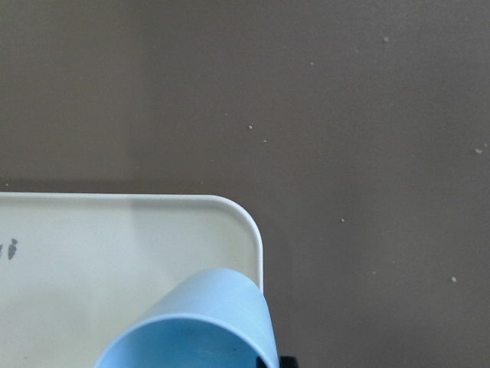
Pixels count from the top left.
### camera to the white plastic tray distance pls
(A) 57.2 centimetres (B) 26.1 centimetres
(B) 26.1 centimetres

